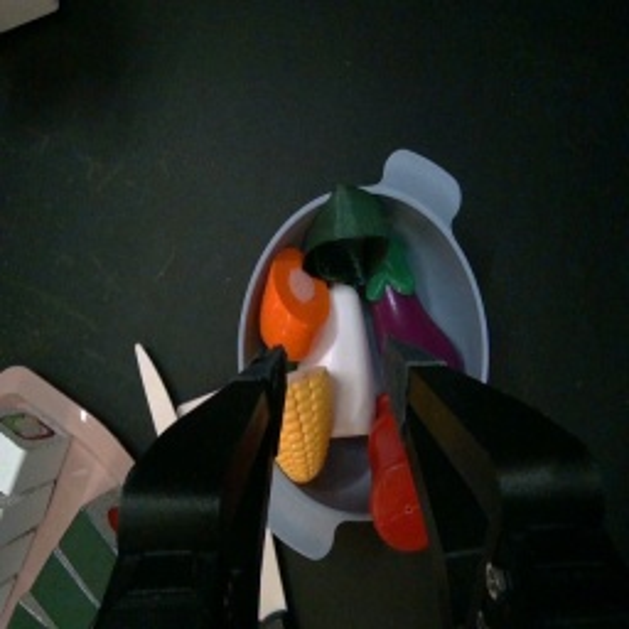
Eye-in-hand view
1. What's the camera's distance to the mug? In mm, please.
I can't spot any mug.
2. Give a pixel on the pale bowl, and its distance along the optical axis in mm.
(445,283), 197 millimeters
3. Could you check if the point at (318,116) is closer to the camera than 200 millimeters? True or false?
False.
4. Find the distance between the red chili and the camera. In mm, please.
Roughly 151 millimeters.
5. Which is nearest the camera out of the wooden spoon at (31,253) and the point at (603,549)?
This image doesn't seem to have a wooden spoon in it.
